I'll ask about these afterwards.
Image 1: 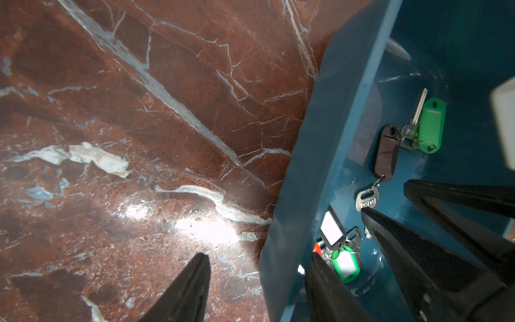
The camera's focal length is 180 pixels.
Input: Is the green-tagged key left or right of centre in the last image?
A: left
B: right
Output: B
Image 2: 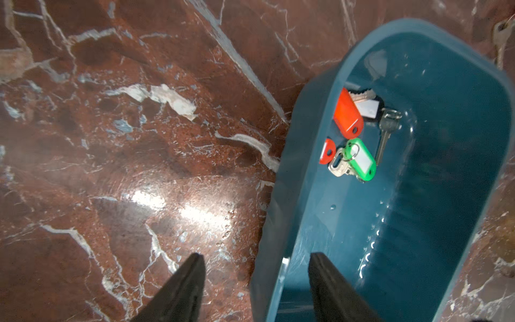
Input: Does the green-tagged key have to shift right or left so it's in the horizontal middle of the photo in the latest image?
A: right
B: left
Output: B
